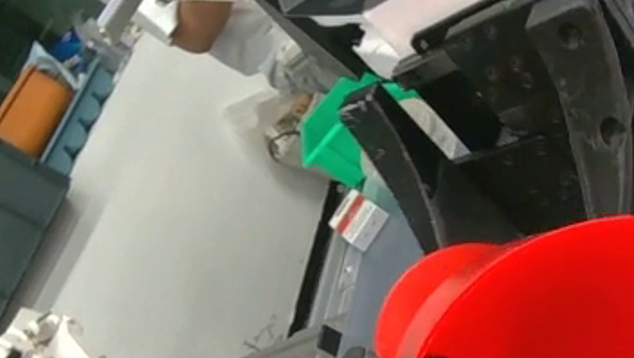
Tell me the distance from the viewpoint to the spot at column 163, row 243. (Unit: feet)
Approximately 8.0 feet
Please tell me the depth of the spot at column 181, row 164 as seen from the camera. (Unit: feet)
Approximately 8.6 feet
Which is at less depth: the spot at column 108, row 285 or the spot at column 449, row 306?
The spot at column 449, row 306
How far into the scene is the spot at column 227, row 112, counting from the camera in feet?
Approximately 9.2 feet
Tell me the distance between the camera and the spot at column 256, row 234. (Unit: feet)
Approximately 8.7 feet
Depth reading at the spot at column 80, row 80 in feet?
Approximately 8.7 feet
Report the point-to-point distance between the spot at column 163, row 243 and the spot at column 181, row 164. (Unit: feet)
Approximately 1.0 feet
